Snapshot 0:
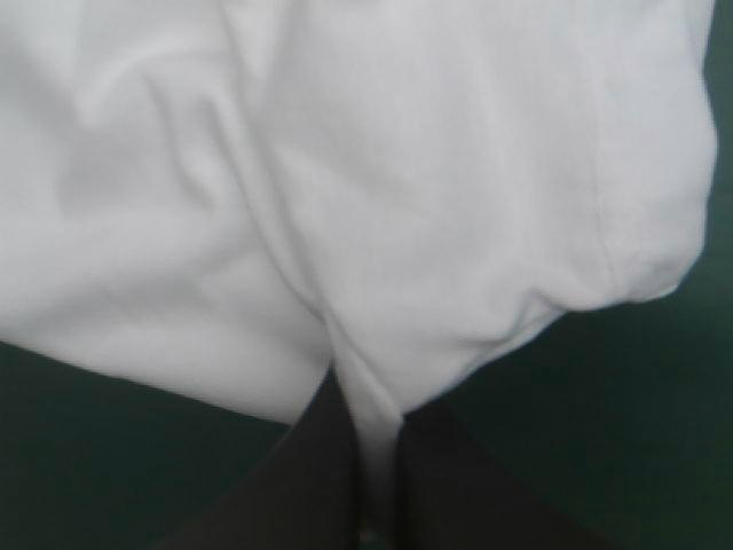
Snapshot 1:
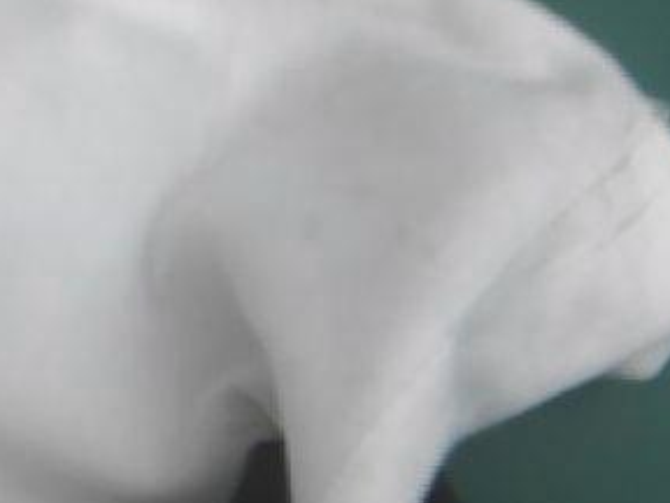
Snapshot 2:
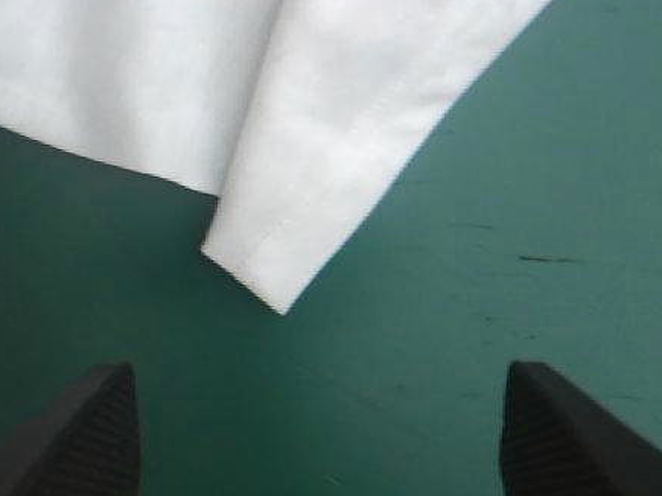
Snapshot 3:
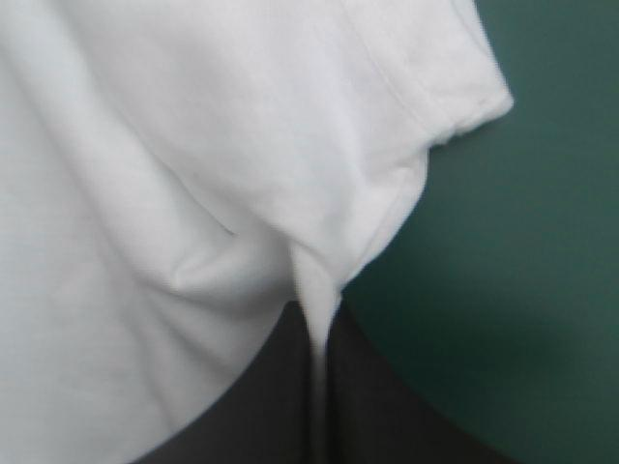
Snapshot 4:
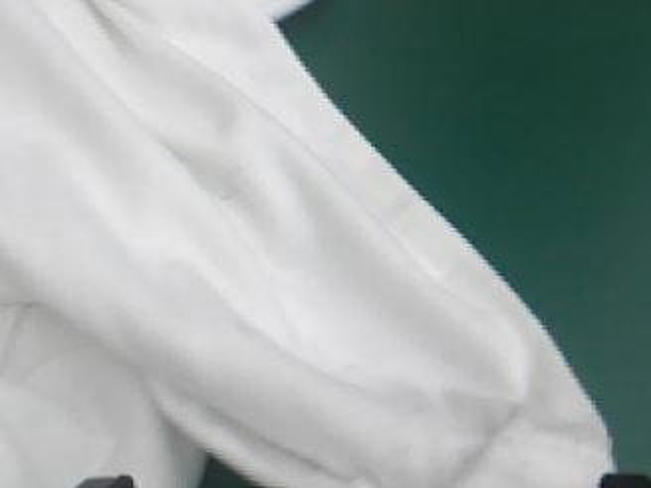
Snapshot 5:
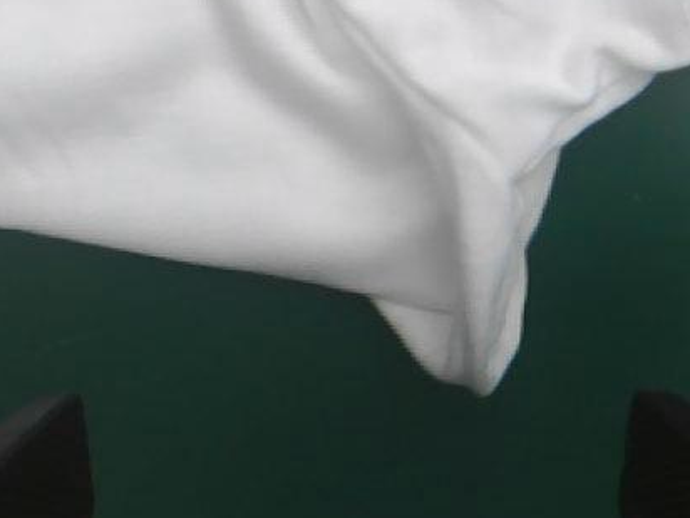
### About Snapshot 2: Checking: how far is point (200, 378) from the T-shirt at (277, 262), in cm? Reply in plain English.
The segment joining point (200, 378) and the T-shirt at (277, 262) has a length of 4.4cm.

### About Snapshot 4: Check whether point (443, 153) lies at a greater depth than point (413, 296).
yes

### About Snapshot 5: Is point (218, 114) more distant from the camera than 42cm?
no

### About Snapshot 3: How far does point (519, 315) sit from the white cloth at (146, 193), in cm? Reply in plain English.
The white cloth at (146, 193) and point (519, 315) are 11.2cm apart.

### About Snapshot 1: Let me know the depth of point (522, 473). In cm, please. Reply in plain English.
The scene depth at point (522, 473) is 17.1cm.

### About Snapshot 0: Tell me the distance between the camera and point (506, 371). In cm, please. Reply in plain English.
Point (506, 371) sits 14.2cm from the camera.

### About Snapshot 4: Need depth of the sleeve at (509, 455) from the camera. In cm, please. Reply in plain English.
From where the picture was taken, the sleeve at (509, 455) is about 20.5cm away.

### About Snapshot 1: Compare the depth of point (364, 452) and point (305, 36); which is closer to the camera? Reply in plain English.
Of the two, point (364, 452) and point (305, 36), the one nearest the camera is point (364, 452).

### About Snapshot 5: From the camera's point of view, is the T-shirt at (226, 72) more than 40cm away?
no

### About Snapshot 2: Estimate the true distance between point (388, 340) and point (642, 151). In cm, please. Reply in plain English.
The actual distance between point (388, 340) and point (642, 151) is close to 10.1cm.

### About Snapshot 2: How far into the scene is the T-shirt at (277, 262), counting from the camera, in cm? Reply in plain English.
The T-shirt at (277, 262) has a depth from the camera of 22.4cm.

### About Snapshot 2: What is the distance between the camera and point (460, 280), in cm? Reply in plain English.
The photo places point (460, 280) at a depth of 24.1cm.

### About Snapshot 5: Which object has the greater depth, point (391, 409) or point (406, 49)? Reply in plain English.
Comparing point (406, 49) and point (391, 409), the more distant object is point (391, 409).

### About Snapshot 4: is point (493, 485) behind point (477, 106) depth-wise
no

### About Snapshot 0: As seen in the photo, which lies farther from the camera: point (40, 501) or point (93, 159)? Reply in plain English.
Between point (40, 501) and point (93, 159), the greater distance from the camera belongs to point (40, 501).

